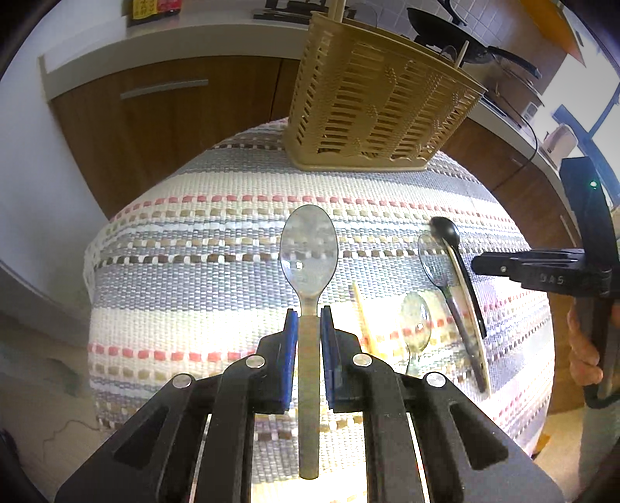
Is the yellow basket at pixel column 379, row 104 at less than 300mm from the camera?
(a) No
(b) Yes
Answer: b
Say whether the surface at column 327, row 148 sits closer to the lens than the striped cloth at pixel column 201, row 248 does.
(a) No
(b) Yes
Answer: a
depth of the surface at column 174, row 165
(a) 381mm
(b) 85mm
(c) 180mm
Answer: a
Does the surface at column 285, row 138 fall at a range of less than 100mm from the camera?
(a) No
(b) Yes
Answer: a
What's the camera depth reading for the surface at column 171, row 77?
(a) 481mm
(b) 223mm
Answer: b
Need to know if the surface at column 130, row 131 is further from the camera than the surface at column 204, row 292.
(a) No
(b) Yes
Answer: b
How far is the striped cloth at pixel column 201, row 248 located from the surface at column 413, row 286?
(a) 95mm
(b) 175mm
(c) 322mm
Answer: b
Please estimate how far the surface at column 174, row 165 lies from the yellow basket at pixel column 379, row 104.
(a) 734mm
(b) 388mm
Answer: b
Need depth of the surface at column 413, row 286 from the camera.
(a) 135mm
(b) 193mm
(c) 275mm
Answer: b
